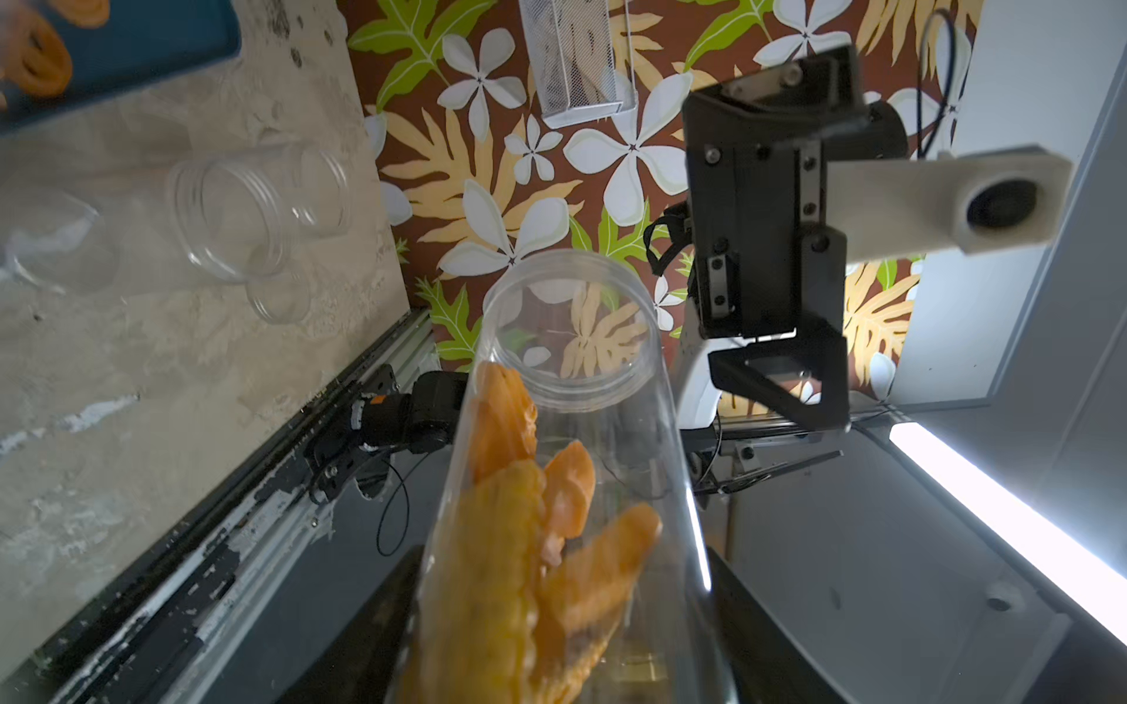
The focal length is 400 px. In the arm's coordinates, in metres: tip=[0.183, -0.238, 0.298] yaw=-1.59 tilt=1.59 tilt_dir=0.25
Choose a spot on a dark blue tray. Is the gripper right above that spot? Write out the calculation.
Dark blue tray: pixel (158, 37)
Where the gripper would land: left of the image
Gap right in the image ≈ -0.249 m (measured parallel to the ground, though from here the point appears right of the landing spot)
Gap up in the image ≈ 0.247 m
Image right, in the arm's axes = (cos(yaw), sin(yaw)) = (cos(-1.59), sin(-1.59)) = (-0.019, -1.000)
Image up, in the arm's axes = (-sin(yaw), cos(yaw)) = (1.000, -0.019)
Move = gap right × image right + gap up × image up = -0.249 × (-0.019, -1.000) + 0.247 × (1.000, -0.019) = (0.252, 0.244) m
Target = tip + move = (0.183, -0.238) + (0.252, 0.244) = (0.435, 0.006) m
Distance to move = √(0.252² + 0.244²) = 0.351 m
Lined up (within 0.02 m)? 0.351 ≥ 0.02, so no
